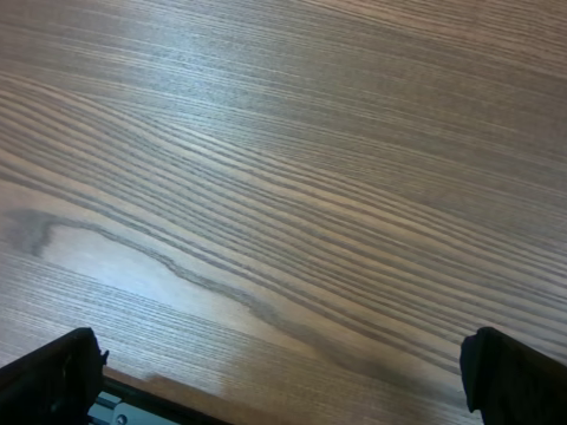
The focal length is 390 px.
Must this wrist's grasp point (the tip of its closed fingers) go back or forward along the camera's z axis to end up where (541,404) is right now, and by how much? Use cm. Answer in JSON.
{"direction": "back", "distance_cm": 2.4}

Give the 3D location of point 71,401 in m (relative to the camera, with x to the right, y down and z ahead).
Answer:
(-0.047, 0.042, 0.085)

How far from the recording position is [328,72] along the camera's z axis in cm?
30.1

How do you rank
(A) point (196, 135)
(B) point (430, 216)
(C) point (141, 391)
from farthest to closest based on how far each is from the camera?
(C) point (141, 391)
(A) point (196, 135)
(B) point (430, 216)

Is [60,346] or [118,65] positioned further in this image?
[118,65]

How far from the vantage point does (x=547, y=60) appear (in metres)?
0.279

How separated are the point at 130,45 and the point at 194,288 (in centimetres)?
21.1

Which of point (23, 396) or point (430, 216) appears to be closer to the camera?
point (23, 396)

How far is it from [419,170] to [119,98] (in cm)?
25.4

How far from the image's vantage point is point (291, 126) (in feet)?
1.009

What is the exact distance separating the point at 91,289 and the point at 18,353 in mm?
99

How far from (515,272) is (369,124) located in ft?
0.528

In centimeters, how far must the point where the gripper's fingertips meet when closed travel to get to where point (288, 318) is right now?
23.0

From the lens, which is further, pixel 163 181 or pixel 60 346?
pixel 163 181

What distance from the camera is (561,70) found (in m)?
0.278

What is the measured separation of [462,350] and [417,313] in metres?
0.041

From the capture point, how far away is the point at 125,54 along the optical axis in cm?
32.2

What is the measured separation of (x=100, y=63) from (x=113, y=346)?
247 mm

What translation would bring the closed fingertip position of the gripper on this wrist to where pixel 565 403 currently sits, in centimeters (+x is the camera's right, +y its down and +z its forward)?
(4.8, -0.1, -3.0)

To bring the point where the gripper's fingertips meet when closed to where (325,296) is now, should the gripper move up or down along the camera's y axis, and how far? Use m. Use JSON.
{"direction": "down", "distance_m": 0.035}

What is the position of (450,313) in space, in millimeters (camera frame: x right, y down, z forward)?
(132, 80, 301)

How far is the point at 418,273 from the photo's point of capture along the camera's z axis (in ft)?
0.990

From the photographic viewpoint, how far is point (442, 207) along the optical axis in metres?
0.296

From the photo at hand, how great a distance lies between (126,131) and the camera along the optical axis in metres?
0.326

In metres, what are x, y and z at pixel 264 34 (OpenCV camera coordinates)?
(-0.015, -0.142, 0.305)

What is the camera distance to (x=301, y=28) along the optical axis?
301mm

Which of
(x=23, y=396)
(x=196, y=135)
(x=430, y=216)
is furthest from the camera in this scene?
(x=196, y=135)
